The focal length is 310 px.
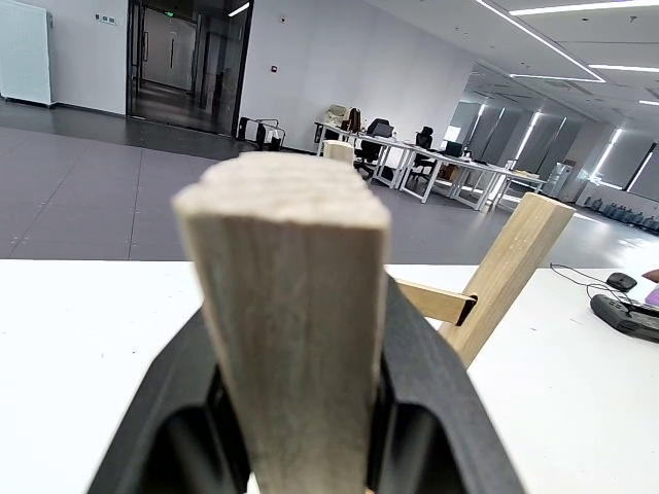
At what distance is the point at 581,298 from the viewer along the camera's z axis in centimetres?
77.1

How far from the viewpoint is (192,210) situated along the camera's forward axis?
0.140 feet

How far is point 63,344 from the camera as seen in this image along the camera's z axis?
0.928 feet

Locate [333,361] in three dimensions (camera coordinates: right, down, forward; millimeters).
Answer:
(1, 17, 54)

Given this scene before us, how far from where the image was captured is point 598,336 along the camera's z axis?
0.598 m

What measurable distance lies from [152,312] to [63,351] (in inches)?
3.37

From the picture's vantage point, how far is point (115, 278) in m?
0.383

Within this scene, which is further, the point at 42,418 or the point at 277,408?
the point at 42,418

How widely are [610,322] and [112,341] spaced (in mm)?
880

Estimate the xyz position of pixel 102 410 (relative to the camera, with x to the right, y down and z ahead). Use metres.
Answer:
(-0.176, 0.115, 0.241)

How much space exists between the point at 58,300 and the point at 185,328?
0.367 metres

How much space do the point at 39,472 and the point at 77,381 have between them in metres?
0.076

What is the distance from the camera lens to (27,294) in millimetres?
323

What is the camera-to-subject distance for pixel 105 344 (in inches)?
11.67

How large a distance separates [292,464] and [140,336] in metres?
0.312

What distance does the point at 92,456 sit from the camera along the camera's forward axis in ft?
0.696

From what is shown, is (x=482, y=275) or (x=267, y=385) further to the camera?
(x=482, y=275)

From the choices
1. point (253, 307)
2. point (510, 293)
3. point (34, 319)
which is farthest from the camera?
point (34, 319)

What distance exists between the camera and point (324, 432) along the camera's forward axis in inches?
2.42

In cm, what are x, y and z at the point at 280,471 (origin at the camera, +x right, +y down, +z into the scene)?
(-1.1, 4.5, 6.7)

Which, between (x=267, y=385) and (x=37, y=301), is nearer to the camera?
(x=267, y=385)

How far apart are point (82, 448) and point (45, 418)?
40mm

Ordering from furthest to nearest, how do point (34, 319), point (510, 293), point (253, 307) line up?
point (34, 319), point (510, 293), point (253, 307)
